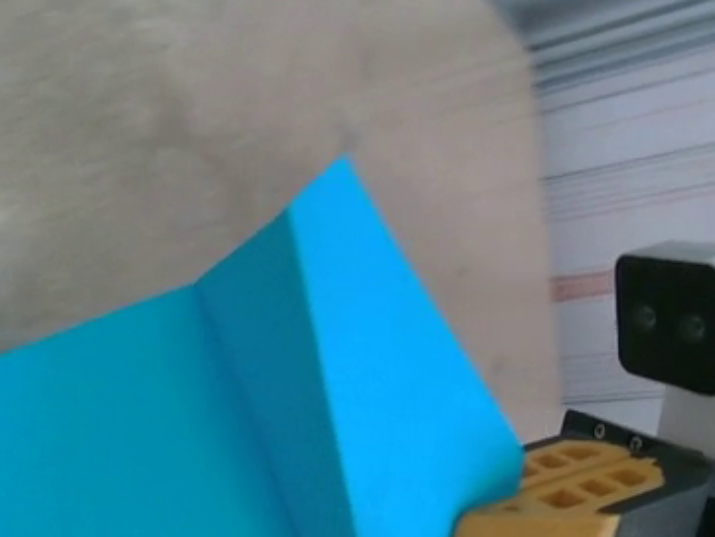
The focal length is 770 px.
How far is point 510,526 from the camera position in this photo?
0.188 metres

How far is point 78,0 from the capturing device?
0.280m

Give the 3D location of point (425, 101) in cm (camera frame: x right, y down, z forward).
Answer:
(4.7, -11.3, 54.2)

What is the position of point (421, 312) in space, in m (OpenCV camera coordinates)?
(0.015, 0.011, 0.178)

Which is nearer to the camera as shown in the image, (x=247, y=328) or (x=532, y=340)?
(x=247, y=328)

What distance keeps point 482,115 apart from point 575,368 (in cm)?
28.0

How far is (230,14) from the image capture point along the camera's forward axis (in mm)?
360

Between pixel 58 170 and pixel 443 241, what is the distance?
32.0cm

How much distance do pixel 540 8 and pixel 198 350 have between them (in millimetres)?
721

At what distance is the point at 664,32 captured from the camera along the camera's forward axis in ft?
2.534

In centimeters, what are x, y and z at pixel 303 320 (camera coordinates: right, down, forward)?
(-1.1, 1.1, 16.3)

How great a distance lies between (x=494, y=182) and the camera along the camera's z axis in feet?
2.119

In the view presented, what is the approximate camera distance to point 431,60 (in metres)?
0.563

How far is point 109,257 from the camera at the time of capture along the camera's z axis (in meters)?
0.273

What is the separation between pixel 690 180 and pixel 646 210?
4.7 cm

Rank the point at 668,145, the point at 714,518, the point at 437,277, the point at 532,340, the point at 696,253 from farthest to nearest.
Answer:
the point at 668,145
the point at 532,340
the point at 437,277
the point at 696,253
the point at 714,518

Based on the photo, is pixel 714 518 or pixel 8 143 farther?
pixel 8 143

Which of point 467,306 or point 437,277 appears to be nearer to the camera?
point 437,277

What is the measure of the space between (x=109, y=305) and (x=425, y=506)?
0.142 m

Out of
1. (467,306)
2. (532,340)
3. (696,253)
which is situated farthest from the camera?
(532,340)

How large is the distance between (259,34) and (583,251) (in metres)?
0.495

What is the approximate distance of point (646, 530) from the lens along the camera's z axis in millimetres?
192

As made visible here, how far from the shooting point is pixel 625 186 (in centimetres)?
77.1
